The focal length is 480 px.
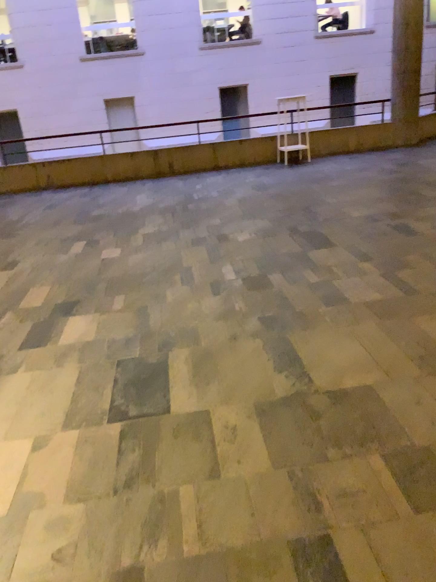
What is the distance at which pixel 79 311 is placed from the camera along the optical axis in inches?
141

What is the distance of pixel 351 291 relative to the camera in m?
3.36

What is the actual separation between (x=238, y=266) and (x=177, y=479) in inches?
97.3

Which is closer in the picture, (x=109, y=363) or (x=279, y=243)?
(x=109, y=363)

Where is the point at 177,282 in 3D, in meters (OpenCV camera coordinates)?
(-0.33, -0.02, 3.94)

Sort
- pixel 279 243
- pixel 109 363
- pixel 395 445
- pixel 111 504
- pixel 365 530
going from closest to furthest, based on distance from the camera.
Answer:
pixel 365 530 → pixel 111 504 → pixel 395 445 → pixel 109 363 → pixel 279 243

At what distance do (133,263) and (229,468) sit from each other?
290cm

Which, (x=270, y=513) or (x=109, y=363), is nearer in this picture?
(x=270, y=513)

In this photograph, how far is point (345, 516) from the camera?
163 centimetres

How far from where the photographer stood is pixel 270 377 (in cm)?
247

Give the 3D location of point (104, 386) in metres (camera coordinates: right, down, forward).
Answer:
(-0.59, 0.53, 2.54)

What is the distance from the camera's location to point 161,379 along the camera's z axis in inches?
101

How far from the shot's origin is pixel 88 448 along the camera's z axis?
82.0 inches

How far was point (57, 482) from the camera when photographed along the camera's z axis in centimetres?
190

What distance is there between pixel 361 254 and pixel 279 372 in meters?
1.92

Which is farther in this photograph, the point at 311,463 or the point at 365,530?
the point at 311,463

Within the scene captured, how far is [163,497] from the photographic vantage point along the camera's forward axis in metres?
1.78

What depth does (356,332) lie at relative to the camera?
2.81 metres

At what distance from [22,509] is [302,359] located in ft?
4.89

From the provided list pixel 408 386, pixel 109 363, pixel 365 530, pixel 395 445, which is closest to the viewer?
pixel 365 530

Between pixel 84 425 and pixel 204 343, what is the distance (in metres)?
0.89

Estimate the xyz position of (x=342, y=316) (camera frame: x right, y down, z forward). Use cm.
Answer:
(79, 20, 301)

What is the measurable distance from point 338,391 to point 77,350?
160 centimetres
